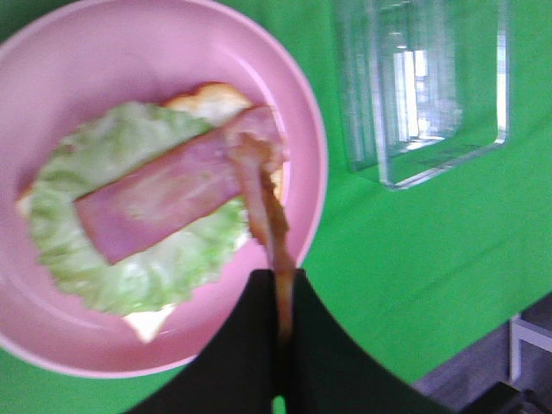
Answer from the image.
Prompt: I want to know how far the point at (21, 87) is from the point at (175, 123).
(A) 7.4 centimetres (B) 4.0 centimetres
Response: A

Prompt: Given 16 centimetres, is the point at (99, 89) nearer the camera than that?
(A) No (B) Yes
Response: A

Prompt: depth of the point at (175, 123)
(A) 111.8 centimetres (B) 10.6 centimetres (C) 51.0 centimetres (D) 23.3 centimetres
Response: D

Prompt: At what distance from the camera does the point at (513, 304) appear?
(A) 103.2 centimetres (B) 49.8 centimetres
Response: B

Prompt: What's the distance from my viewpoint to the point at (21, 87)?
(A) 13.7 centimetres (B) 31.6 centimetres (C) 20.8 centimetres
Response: C

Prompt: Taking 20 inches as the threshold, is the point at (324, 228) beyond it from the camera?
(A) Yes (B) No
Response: B

